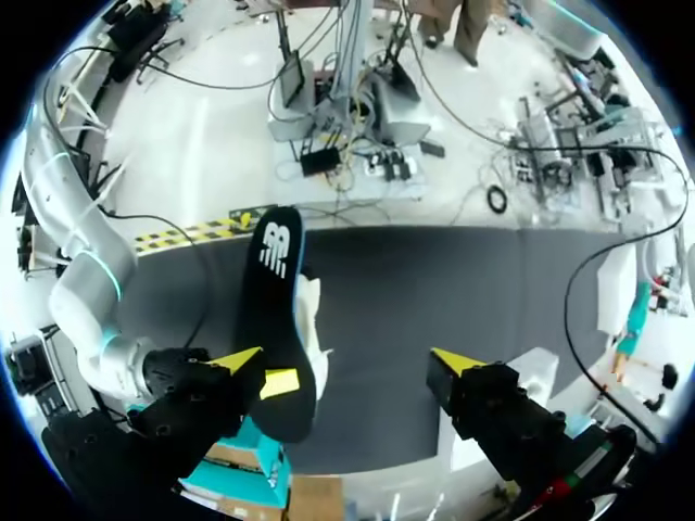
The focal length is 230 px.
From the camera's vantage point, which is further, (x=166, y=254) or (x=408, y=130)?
(x=408, y=130)

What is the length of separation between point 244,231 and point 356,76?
0.969 metres

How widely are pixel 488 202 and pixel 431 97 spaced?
83.3 centimetres

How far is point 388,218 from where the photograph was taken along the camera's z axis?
3.926 ft

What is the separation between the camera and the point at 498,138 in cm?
124.6

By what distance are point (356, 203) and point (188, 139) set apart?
4.116 feet

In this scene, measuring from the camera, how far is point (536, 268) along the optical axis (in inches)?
19.70

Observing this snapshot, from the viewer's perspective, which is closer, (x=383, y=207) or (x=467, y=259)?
(x=467, y=259)

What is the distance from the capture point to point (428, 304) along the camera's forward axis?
18.72 inches

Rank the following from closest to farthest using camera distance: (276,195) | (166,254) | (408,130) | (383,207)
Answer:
1. (166,254)
2. (408,130)
3. (276,195)
4. (383,207)

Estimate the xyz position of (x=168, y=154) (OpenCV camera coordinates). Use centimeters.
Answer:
(-126.0, -78.6, 108.0)

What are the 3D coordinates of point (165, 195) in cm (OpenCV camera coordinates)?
(-121.4, -47.1, 109.8)

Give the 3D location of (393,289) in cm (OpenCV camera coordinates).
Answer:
(9.1, 4.6, 46.8)

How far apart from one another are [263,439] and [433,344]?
1.441 feet

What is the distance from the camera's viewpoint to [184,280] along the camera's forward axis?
1.423 ft

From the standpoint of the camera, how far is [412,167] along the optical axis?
1067 millimetres

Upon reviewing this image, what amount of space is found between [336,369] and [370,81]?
1.255 meters

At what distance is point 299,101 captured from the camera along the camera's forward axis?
2.677ft

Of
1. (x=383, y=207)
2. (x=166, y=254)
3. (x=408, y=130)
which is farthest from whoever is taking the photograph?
(x=383, y=207)

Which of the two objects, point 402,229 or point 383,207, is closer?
point 402,229

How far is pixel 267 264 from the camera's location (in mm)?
219

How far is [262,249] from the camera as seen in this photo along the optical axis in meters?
0.223

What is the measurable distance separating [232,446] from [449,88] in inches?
84.63
